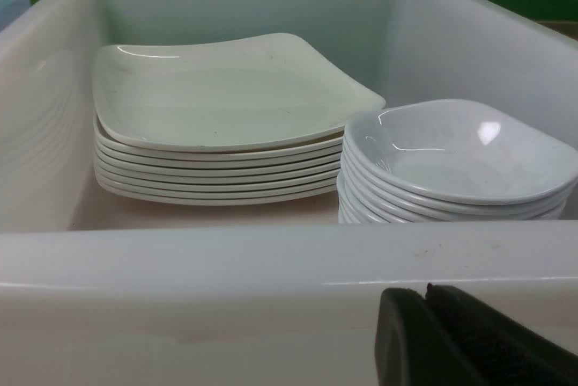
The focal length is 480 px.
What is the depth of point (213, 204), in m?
0.380
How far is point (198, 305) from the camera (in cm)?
13.9
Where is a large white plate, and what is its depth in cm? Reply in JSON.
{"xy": [250, 94], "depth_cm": 47.7}
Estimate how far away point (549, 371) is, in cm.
8.3
